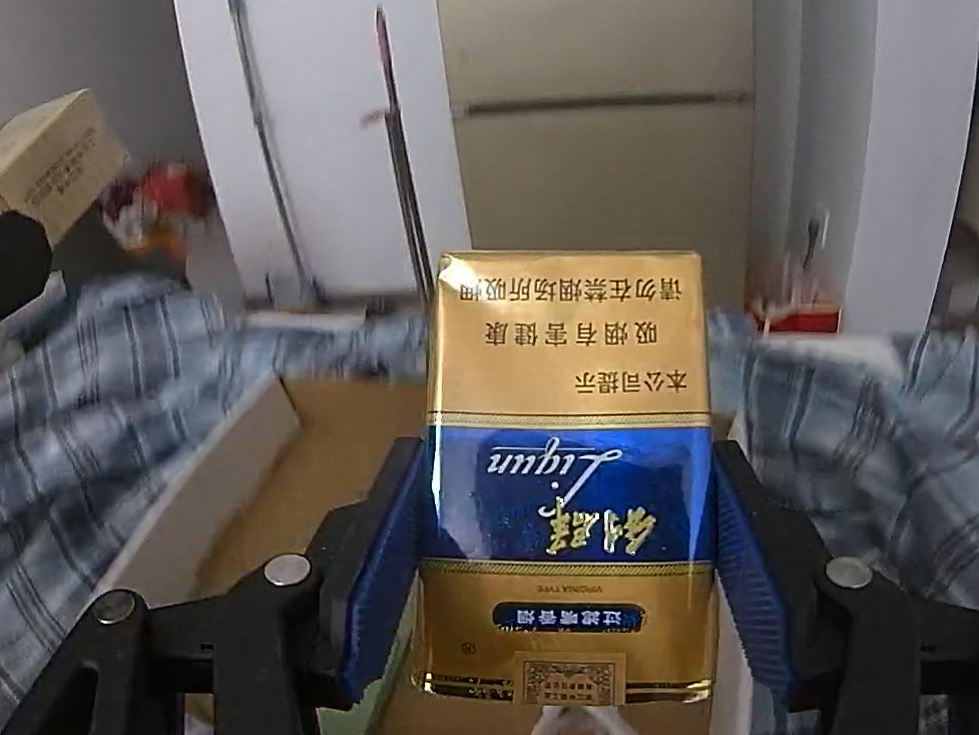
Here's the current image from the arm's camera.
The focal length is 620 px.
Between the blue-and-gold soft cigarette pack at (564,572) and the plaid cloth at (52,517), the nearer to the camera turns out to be the blue-and-gold soft cigarette pack.
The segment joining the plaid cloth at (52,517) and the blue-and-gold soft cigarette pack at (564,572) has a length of 31.5 centimetres.
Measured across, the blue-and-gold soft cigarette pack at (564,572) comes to 5.0 centimetres.
